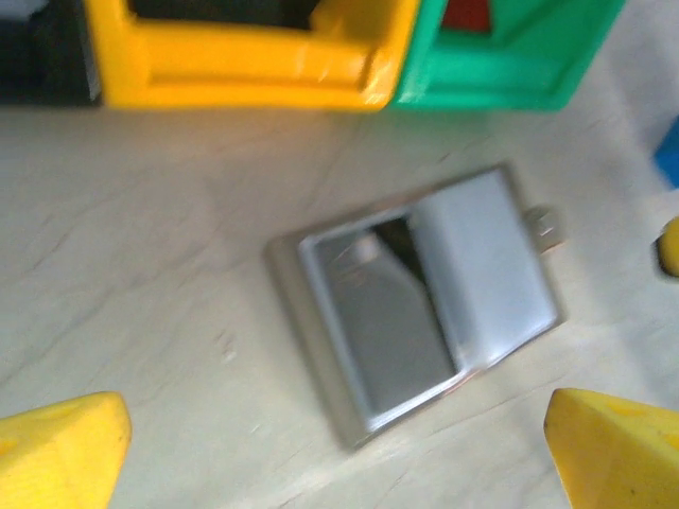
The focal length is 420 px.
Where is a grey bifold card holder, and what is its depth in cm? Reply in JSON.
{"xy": [414, 292], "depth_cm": 20.9}
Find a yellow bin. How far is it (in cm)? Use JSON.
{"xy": [343, 64], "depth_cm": 17.6}
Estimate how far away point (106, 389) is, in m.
0.165
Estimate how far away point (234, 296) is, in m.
0.186
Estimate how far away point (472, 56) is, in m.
0.201
